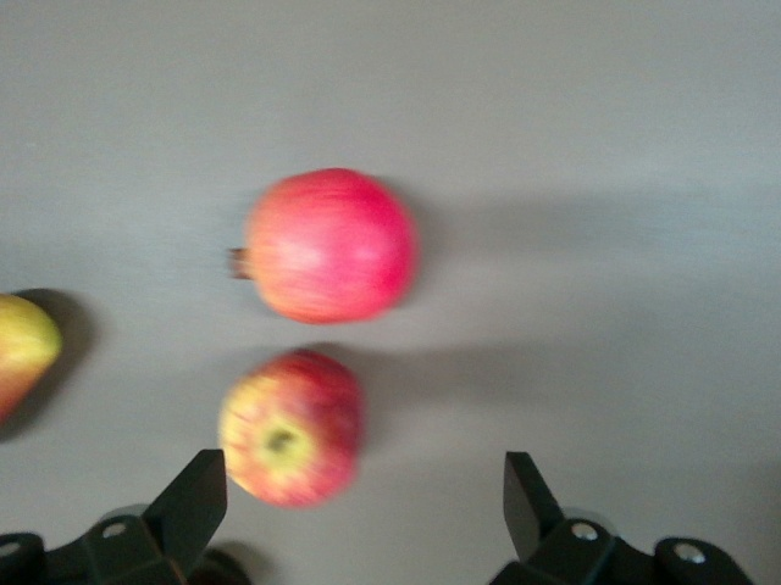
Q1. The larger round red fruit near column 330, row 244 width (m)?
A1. Approximately 0.074 m.

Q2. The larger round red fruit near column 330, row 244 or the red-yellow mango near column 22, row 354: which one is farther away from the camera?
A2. The red-yellow mango.

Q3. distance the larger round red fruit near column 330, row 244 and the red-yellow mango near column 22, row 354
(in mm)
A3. Approximately 172 mm.

